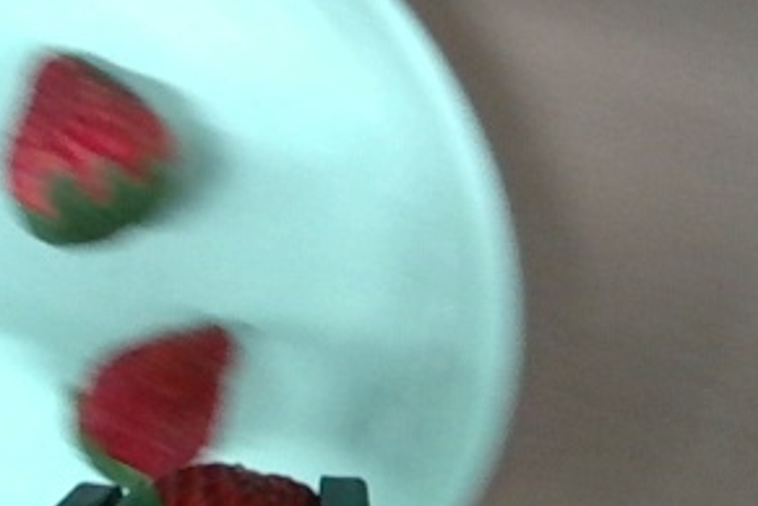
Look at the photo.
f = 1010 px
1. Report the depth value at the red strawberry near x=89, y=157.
about 17.6cm
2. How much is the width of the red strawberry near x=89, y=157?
about 2.9cm
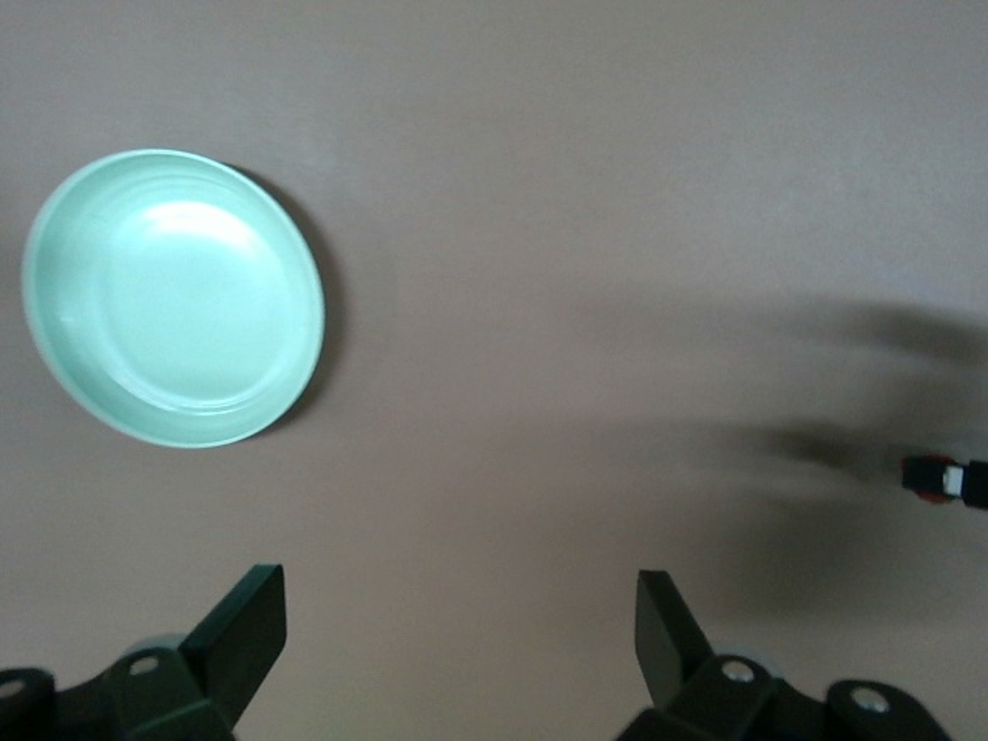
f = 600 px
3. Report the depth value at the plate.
about 41.2cm
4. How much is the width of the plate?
about 20.0cm
